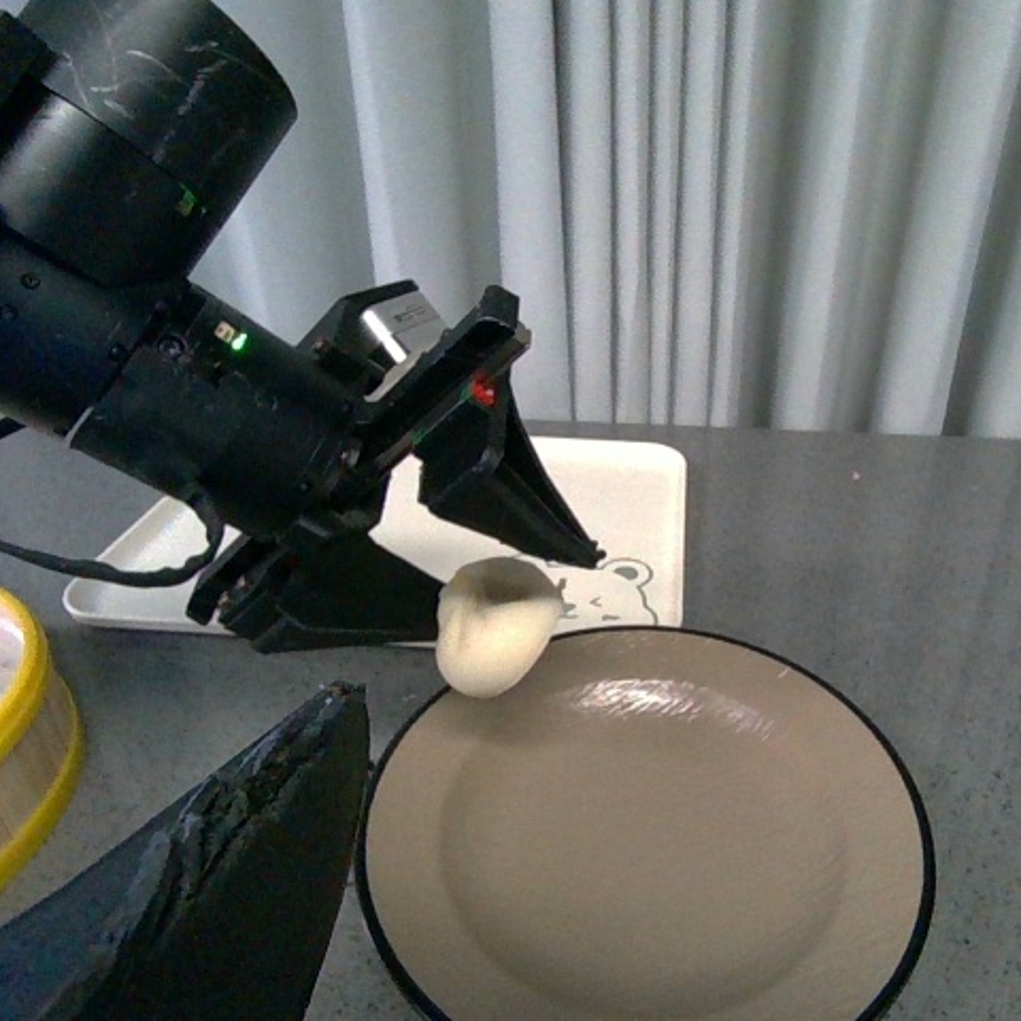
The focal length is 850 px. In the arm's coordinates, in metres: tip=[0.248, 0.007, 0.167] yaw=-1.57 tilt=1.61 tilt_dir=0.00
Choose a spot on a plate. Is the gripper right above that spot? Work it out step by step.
Plate: at (662, 830)
Going straight down, the gripper lands: below the image
Offset right in the image ≈ 0.004 m
Offset up in the image ≈ 0.181 m
Image right, in the arm's axes = (cos(yaw), sin(yaw)) = (cos(-1.57), sin(-1.57)) = (0.001, -1.000)
Image up, in the arm's axes = (-sin(yaw), cos(yaw)) = (1.000, 0.001)
Move = offset right × image right + offset up × image up = 0.004 × (0.001, -1.000) + 0.181 × (1.000, 0.001) = (0.181, -0.004) m
New position = tip + move = (0.248, 0.007) + (0.181, -0.004) = (0.429, 0.003) m
Distance to move = √(0.181² + (-0.004)²) = 0.181 m
Lined up (within 0.02 m)? 0.181 ≥ 0.02, so no
